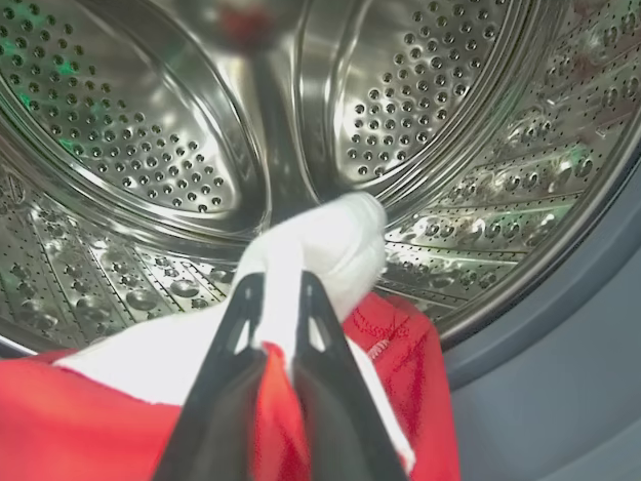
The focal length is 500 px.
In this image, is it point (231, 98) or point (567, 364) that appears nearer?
point (567, 364)

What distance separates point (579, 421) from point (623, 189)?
0.269ft

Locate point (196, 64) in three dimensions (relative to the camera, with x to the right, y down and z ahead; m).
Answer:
(-0.099, -0.142, 0.390)

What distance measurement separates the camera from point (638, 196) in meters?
0.18

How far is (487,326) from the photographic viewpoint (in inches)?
8.68

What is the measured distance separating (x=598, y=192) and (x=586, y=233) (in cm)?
1.7

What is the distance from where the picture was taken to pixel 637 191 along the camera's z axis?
0.18 m

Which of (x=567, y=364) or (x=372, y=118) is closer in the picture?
(x=567, y=364)

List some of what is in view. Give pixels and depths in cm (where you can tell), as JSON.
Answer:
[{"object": "steel drum", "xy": [114, 102], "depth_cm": 38.4}, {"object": "garment", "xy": [84, 464]}]

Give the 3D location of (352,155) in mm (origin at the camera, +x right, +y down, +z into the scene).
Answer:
(29, -79, 466)

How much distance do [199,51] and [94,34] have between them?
79mm

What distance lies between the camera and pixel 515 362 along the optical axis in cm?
19.7

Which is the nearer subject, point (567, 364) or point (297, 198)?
point (567, 364)

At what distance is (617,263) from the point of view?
182mm

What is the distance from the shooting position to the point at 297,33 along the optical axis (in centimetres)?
38.6

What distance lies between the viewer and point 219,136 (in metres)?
0.43

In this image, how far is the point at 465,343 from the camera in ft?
0.73

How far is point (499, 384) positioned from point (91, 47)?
352 mm
